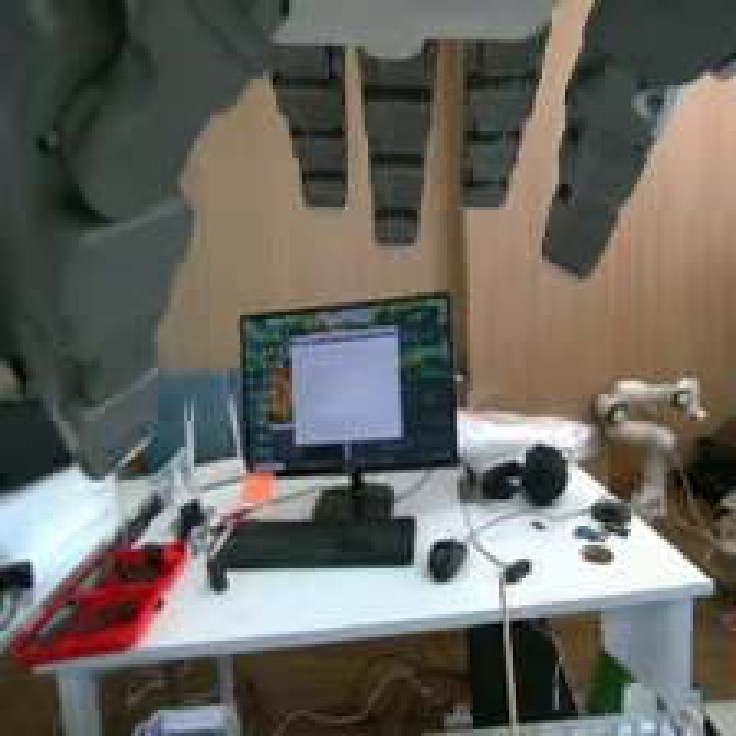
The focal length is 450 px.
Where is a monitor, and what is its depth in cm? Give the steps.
Location: (353, 389)
Endpoints: (246, 391), (452, 383)
Size in pixels = √((452 − 246)² + (391 − 383)²) = 206 px
Actual size ≈ 54.0 cm
Distance from the camera = focal length × actual size ÷ size in pixels = 450 × 54.0 ÷ 206 = 118.0 cm
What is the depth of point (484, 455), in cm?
119.3
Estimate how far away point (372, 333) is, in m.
1.147
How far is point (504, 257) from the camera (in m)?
2.639
